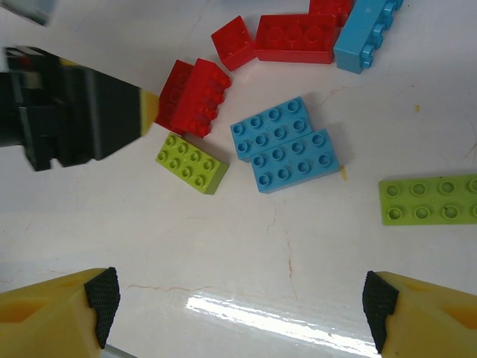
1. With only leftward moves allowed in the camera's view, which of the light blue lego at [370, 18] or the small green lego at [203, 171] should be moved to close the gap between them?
The light blue lego.
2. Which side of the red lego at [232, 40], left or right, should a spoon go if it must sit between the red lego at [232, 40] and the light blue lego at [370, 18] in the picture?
Right.
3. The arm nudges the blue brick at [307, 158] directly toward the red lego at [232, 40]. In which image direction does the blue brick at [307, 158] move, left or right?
Left.
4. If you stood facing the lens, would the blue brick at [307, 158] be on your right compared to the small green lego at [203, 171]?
No.
